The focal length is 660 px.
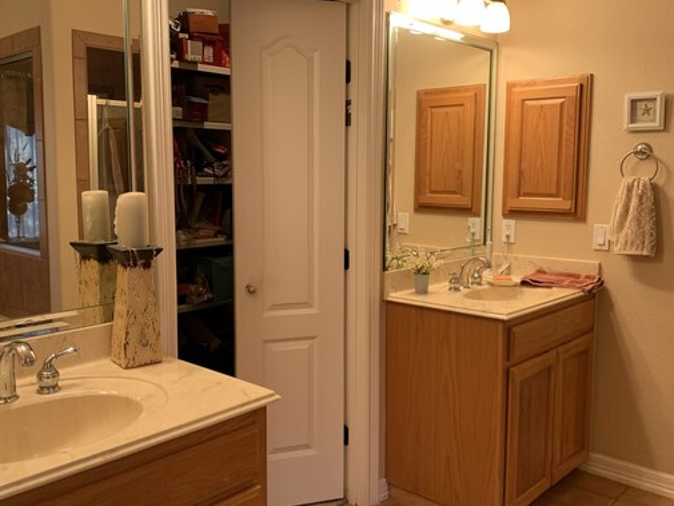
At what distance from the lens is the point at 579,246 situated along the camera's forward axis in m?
3.16

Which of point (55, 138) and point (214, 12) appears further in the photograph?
point (214, 12)

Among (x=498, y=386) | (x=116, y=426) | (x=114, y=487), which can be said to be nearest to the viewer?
(x=114, y=487)

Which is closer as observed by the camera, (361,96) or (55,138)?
(55,138)

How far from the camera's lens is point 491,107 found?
3.33 metres

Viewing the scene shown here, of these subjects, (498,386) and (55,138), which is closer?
(55,138)

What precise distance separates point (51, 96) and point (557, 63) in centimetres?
234

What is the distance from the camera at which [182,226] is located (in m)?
3.14

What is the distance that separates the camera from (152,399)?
5.19 feet

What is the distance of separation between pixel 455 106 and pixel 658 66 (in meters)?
0.87

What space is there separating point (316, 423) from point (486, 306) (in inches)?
34.2

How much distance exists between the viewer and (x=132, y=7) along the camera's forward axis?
6.12ft

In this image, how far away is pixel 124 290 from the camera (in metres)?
1.78

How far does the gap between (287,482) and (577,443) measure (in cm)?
134

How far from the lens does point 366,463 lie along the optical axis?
2.81 m

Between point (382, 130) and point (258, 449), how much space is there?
1.52 m

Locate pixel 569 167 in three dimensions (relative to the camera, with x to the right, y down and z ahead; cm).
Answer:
(109, -40, 311)

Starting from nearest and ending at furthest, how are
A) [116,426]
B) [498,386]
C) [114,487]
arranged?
1. [114,487]
2. [116,426]
3. [498,386]

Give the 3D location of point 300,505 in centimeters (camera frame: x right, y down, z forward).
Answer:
(-15, 108, 282)

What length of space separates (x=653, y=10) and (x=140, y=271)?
7.99 ft

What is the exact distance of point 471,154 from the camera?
10.6 ft

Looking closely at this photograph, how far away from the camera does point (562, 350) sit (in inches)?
112

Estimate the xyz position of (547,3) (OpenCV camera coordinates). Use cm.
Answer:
(101, -119, 315)
